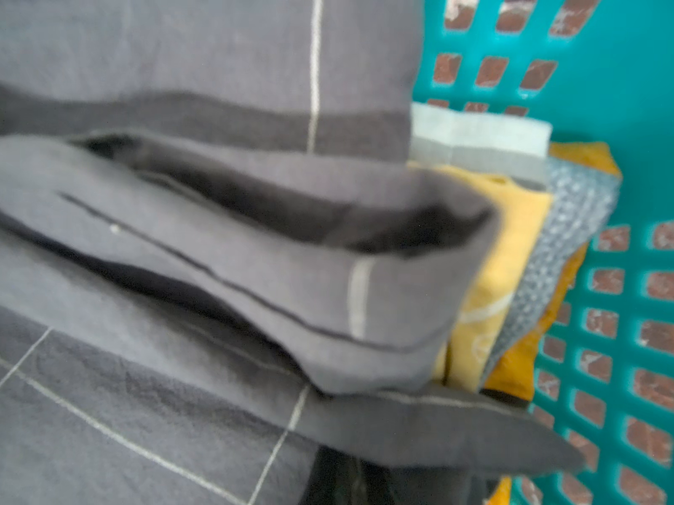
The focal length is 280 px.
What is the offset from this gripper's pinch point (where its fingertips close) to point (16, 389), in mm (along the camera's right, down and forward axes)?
(-108, -10, 1)

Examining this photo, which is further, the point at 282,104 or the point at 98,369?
the point at 98,369

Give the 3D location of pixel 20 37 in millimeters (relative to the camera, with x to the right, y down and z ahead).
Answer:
(-85, -54, 80)

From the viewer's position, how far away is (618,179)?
0.190ft

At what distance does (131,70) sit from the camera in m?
0.07

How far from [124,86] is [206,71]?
0.082 feet

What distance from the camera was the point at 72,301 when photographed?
8.6 centimetres

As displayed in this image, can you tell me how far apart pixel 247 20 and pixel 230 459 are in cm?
11.0

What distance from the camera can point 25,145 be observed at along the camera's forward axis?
6.7 centimetres

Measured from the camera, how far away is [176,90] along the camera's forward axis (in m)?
0.07

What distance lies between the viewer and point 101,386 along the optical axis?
0.296 feet

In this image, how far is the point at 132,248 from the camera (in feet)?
0.24

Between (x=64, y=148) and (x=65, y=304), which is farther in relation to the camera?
(x=65, y=304)

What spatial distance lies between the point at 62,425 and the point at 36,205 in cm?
6.3

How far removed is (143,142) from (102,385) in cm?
7.2

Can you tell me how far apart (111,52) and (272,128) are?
4.8 centimetres

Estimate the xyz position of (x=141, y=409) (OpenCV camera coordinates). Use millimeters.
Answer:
(-59, 45, 88)

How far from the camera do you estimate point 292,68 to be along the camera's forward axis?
6.2cm

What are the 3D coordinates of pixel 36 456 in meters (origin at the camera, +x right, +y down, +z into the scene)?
(-0.094, 0.060, 0.093)

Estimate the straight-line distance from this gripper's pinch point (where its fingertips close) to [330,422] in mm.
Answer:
33

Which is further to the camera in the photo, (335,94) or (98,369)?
(98,369)

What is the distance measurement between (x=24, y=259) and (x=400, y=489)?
0.375ft

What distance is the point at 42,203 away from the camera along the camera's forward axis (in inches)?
2.87
